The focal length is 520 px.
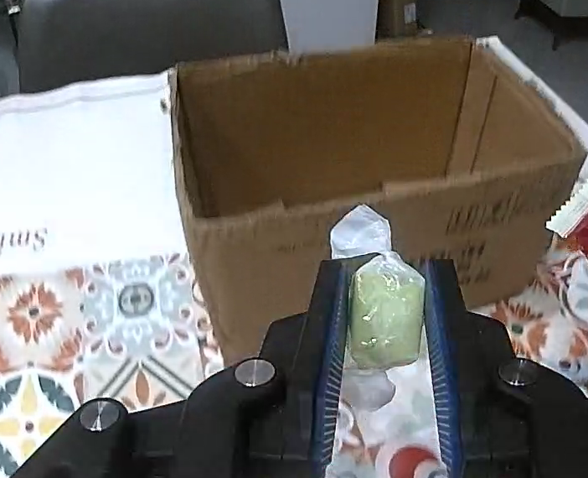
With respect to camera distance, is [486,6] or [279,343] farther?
[486,6]

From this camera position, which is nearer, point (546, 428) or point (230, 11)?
point (546, 428)

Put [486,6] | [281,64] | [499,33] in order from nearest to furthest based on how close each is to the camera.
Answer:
[281,64]
[499,33]
[486,6]

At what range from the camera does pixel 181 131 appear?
11.72 inches

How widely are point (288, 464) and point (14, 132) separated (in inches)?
23.40

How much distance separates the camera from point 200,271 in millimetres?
263

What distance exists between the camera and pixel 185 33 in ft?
2.075

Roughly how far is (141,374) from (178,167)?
0.554ft

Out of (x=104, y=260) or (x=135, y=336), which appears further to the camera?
(x=104, y=260)

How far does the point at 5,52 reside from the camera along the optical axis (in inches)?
54.51

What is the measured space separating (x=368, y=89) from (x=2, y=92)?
1.565 m

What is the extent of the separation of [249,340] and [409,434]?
11.9cm

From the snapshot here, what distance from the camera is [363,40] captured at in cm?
148.1

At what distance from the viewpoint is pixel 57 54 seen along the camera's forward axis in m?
0.611

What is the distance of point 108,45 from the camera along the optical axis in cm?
62.0

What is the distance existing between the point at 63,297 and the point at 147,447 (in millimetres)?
359

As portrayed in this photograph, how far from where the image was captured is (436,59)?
14.19 inches

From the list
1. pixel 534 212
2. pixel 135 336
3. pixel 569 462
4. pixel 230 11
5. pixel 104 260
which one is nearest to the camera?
pixel 569 462

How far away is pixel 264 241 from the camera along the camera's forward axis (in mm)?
250

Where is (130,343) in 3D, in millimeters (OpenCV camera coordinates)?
(-124, 81, 370)

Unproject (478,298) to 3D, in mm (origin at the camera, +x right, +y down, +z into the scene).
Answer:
(132, 47, 358)

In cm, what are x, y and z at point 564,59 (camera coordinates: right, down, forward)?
(123.0, -79.7, 202.1)

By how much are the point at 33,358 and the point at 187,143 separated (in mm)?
208
